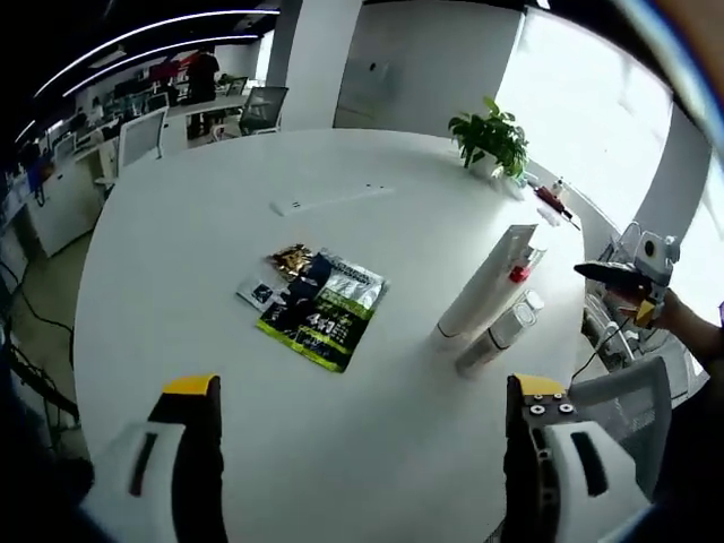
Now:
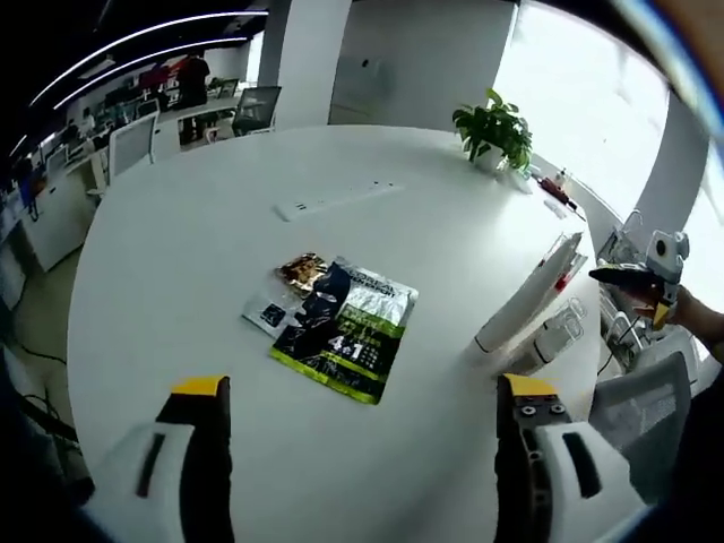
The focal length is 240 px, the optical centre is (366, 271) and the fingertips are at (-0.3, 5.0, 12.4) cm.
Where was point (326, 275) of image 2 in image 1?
[310, 263]
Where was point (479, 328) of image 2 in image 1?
[441, 315]
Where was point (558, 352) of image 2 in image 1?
[512, 339]
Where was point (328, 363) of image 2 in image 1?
[304, 335]
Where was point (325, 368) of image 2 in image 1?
[301, 339]
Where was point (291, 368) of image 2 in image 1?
[272, 337]
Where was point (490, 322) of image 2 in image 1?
[450, 309]
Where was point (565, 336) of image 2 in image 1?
[517, 324]
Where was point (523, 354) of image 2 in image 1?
[479, 340]
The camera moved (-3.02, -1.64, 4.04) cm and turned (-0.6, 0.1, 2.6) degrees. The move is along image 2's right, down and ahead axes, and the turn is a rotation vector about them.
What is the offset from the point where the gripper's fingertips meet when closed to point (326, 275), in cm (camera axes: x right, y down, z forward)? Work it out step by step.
Match in image 1: (310, 263)
Lens distortion: small
Corrected for the turn = (310, 263) rotated by (0.6, -0.1, -2.6) degrees = (309, 263)
Parallax in x = 309 - 326 = -17 px
Pixels from centre = 309 - 366 = -57 px
Depth = (focal length * move right - pixels from centre * move ahead) / parallax = (240 * (-3.02) - (-57) * 4.04) / (-17) = (-724.8 - (-230.28)) / (-17) = -494.52 / (-17) = 29.1 cm
Right of the camera = (x - centre x) * depth / focal length = (326 - 366) * 29.1 / 240 = -4.8 cm
Down from the camera = (y - centre y) * depth / focal length = (275 - 271) * 29.1 / 240 = 0.5 cm
From the fingertips = (right, down, depth) - fingertips = (-4.8, 0.5, 29.1) - (-0.3, 5.0, 12.4) = (-4.5, -4.5, 16.7) cm
Between the fingers? no
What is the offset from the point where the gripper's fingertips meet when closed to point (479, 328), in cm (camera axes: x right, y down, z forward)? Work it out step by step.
Match in image 1: (441, 315)
Lens distortion: too large to triangulate
Depth by eye ≈ 28.2 cm
Right of the camera ≈ 14.7 cm
Down from the camera ≈ 7.4 cm
From the fingertips = (right, down, depth) - fingertips = (14.7, 7.4, 28.2) - (-0.3, 5.0, 12.4) = (15.0, 2.4, 15.8) cm
Between the fingers? no
